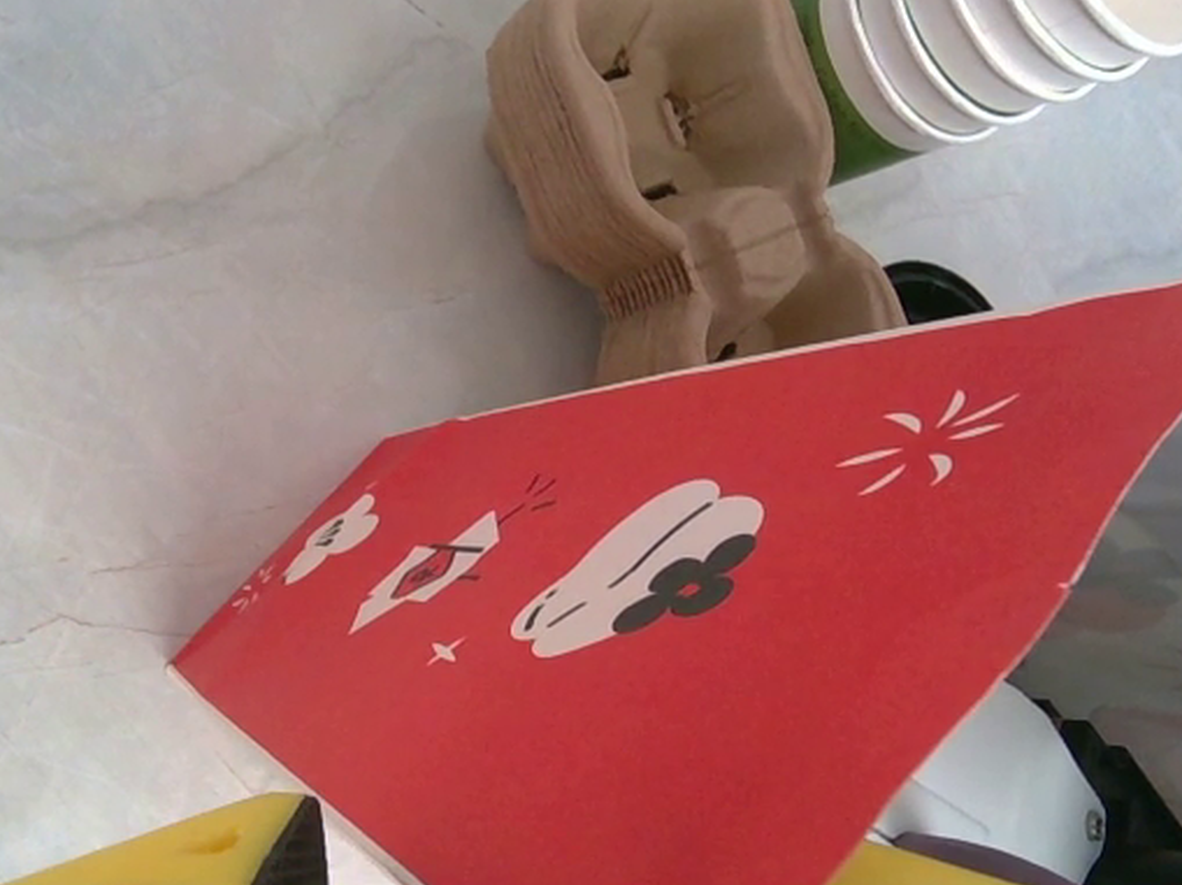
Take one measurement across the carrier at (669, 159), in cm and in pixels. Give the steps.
Actual size ~ 11.2 cm
Opposite edges: (523, 212), (825, 104)
Size in the image = sqrt((825 - 523)**2 + (212 - 104)**2) = 321 px
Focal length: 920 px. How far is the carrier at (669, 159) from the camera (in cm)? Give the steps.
Depth = focal length * actual size / size in the image = 920 * 11.2 / 321 = 32.1 cm
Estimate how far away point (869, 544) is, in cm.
8.4
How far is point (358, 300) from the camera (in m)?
0.330
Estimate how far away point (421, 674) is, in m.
0.133
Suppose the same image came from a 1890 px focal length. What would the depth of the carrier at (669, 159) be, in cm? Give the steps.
Depth = focal length * actual size / size in the image = 1890 * 11.2 / 321 = 65.9 cm
